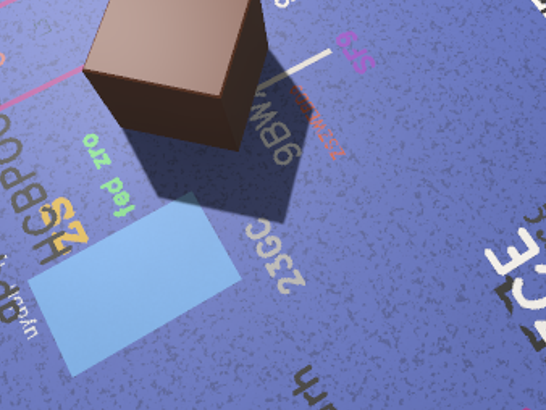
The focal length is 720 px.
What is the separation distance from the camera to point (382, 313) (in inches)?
7.08

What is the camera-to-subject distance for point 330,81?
201mm

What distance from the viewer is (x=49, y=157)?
20.1 cm

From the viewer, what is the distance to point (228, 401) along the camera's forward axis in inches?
6.96

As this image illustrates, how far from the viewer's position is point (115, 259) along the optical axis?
190 mm

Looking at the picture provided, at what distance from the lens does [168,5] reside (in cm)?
17.4

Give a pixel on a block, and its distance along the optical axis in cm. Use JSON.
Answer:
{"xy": [180, 52], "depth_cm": 16.9}
